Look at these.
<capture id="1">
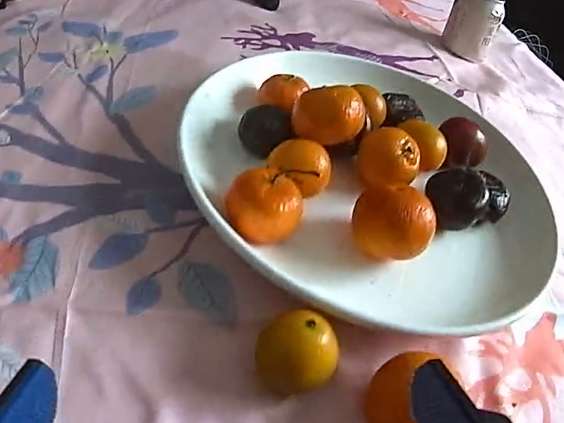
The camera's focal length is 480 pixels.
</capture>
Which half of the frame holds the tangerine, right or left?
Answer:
right
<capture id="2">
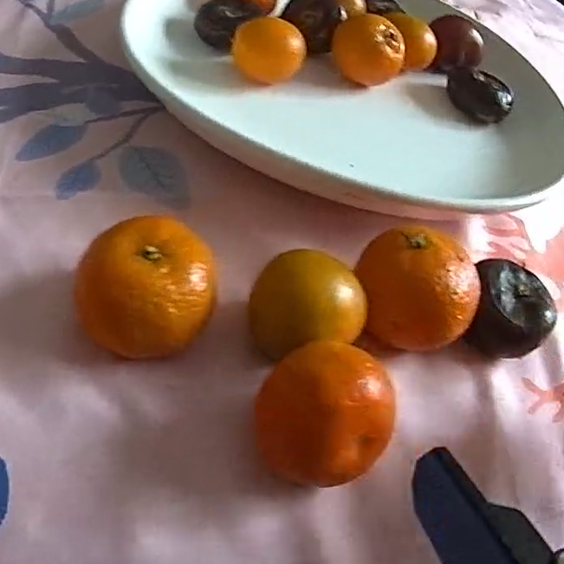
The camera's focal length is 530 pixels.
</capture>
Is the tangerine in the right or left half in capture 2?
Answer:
left
